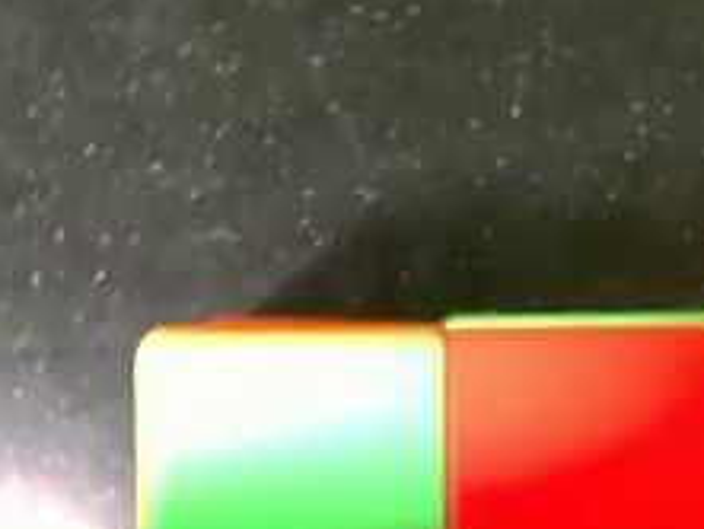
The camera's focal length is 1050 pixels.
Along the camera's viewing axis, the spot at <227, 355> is 8 cm out.
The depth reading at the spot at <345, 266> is 14 cm.
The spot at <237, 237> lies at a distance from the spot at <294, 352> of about 5 cm.
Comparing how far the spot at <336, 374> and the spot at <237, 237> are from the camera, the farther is the spot at <237, 237>.
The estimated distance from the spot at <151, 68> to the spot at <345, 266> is 4 cm.
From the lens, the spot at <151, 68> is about 14 cm away.
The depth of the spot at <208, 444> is 8 cm.
